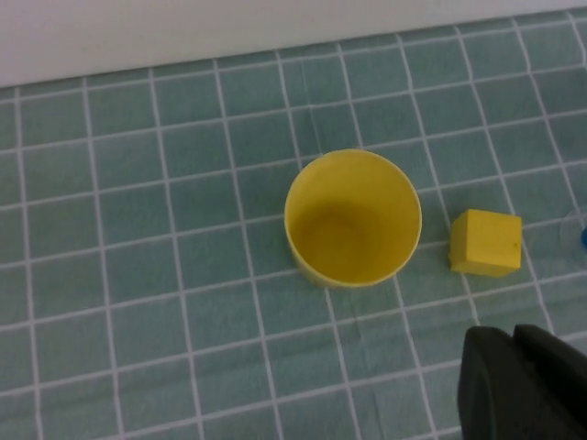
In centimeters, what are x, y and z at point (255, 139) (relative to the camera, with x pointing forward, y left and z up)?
(45.6, 3.3, 7.1)

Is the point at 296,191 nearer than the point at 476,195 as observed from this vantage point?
Yes

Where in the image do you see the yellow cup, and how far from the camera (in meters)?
(353, 219), 0.425 meters

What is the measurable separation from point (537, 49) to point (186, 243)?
35.2cm

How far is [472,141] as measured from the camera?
0.465 meters

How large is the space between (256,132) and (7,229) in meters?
0.203

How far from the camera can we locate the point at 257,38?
476 mm

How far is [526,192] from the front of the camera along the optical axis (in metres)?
0.450

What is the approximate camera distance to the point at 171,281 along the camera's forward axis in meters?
0.412

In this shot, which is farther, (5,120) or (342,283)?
(5,120)

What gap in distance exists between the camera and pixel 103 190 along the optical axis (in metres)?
0.435

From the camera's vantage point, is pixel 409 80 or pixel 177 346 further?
pixel 409 80

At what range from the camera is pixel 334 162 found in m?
0.359

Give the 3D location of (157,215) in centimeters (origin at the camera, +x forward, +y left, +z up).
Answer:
(43.0, 10.6, 0.8)

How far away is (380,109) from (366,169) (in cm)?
12.8

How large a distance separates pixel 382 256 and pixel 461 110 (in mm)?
164

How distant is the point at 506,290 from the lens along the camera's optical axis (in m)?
0.423

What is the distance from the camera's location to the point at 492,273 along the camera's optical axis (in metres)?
0.410
